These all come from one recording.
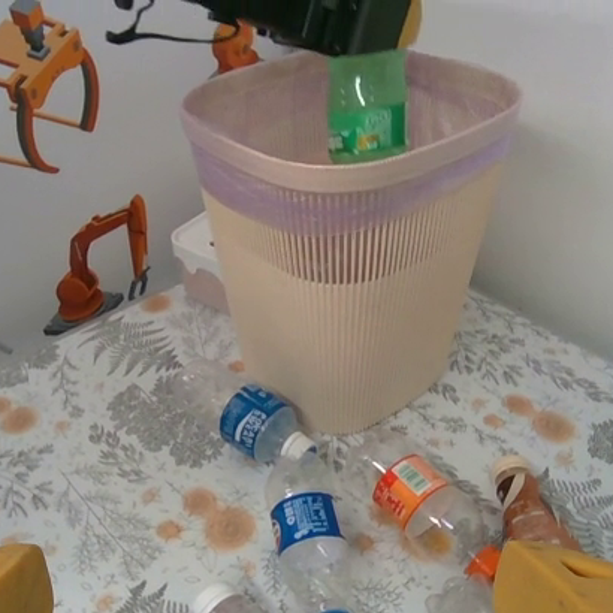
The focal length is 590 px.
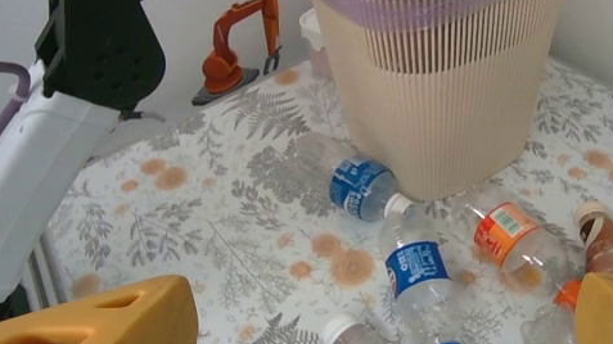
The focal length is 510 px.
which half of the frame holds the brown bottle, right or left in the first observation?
right
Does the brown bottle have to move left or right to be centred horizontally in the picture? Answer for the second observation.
left
